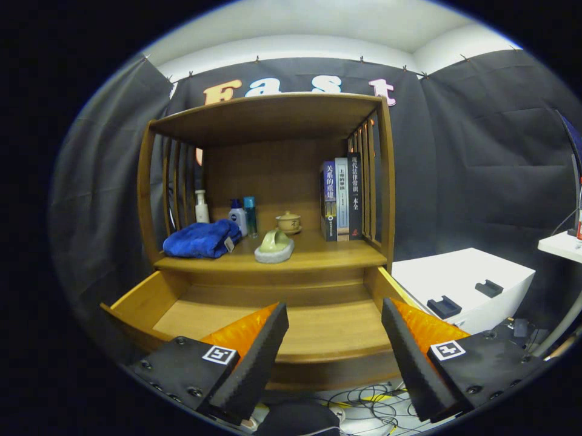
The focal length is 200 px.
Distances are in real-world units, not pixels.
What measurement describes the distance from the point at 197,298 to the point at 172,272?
104 mm

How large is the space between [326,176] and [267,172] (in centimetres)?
27.9

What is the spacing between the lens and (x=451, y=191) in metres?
0.933

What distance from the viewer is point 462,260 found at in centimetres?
52.1

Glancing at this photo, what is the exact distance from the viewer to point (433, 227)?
1075 mm

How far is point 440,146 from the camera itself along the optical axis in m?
0.977

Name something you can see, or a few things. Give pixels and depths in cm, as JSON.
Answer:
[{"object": "drawer", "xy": [305, 327], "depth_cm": 33.2}, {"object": "blue towel", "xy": [202, 238], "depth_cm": 44.9}, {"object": "little lidded pot", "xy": [288, 221], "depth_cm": 64.6}, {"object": "countertop", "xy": [317, 257], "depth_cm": 41.7}]

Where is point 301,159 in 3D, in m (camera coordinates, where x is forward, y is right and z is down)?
(0.709, 0.030, -0.248)

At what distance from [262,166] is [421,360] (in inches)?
29.67

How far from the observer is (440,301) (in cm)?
30.8

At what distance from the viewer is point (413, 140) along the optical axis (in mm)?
1020

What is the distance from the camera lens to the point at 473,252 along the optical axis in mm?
577

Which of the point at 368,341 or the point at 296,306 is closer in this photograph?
the point at 368,341

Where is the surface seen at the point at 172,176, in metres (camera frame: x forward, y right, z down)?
(0.520, -0.373, -0.145)

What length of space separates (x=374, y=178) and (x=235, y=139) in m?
0.492

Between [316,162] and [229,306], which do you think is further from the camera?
[316,162]

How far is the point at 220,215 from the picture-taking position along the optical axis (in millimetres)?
764

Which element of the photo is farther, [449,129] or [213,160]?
[449,129]
